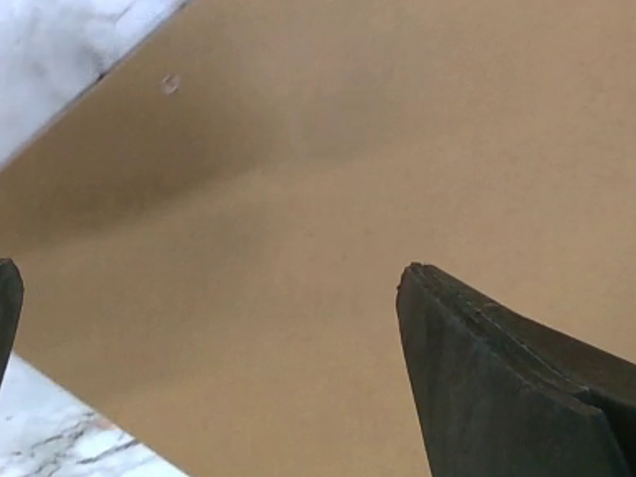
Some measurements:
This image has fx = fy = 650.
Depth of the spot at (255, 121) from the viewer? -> 7.4in from the camera.
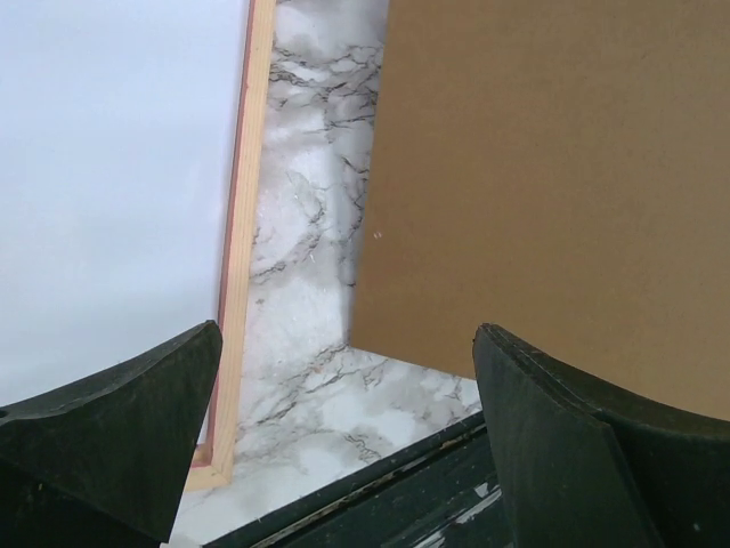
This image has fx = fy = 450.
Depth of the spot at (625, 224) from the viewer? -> 9.5in from the camera.
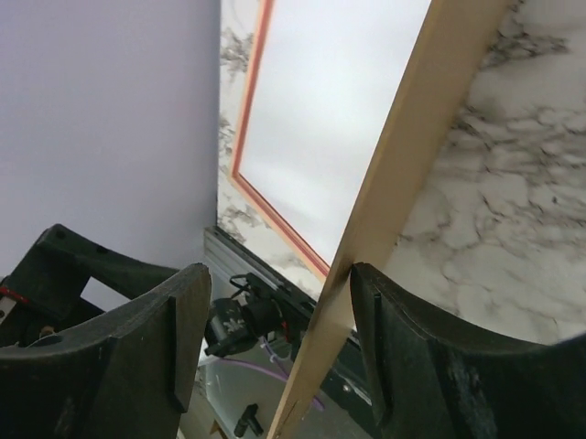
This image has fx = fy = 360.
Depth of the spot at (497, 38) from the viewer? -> 12.3in from the camera.
